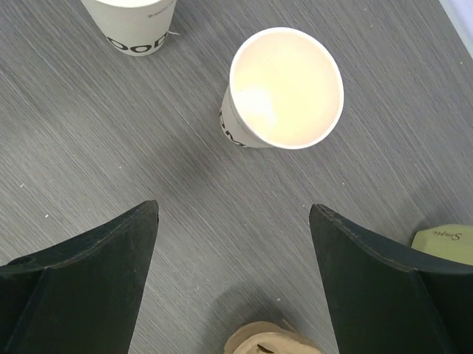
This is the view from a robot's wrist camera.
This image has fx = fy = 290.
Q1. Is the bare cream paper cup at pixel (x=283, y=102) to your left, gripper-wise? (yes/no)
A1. no

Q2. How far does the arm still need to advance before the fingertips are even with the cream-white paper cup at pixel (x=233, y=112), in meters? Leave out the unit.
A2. 0.088

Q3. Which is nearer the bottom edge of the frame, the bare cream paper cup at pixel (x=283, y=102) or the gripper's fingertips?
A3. the gripper's fingertips

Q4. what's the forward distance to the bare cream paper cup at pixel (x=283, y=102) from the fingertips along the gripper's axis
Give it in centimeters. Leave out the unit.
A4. 16.4

